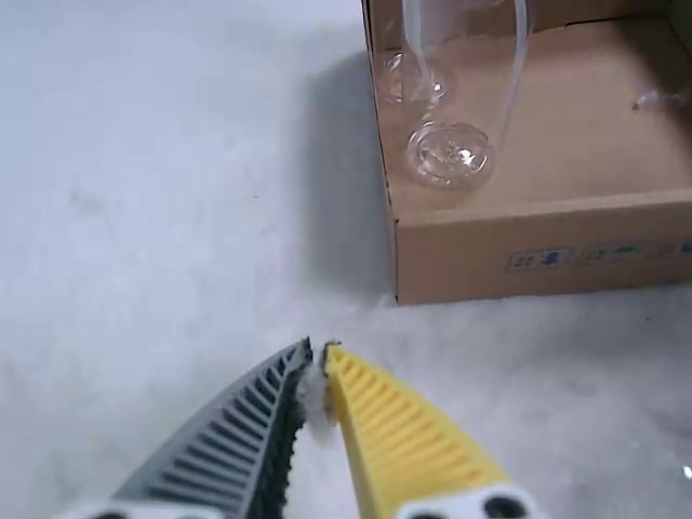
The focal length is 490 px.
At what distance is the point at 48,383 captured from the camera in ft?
0.600

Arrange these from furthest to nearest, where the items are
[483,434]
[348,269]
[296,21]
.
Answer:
[296,21]
[348,269]
[483,434]

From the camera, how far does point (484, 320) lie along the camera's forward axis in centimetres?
18.3

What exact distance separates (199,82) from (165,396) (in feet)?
0.563

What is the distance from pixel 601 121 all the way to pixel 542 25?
0.077 m

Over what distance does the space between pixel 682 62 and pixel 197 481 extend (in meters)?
0.292

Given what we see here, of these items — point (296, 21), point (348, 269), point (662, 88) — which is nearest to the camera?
point (348, 269)

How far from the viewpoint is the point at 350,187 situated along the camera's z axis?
0.724 ft

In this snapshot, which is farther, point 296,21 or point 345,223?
point 296,21

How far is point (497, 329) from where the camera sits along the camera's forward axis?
181mm

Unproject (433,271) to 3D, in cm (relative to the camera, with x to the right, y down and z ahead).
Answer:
(3.1, 0.4, 17.4)

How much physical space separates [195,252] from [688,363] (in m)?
0.192

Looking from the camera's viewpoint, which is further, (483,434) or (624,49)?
(624,49)

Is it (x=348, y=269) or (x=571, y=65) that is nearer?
(x=348, y=269)

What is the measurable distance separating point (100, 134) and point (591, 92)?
24.7 centimetres

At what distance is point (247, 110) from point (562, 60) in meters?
0.165

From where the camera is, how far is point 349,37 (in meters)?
0.278

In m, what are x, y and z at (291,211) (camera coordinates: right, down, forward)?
(-0.024, -0.022, 0.216)

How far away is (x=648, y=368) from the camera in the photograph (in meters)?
0.171

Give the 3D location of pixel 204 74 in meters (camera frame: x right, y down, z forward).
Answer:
(-0.078, -0.102, 0.270)

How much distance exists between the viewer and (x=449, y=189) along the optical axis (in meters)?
0.217

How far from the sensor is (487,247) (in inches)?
6.43

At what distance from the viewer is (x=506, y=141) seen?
225 mm
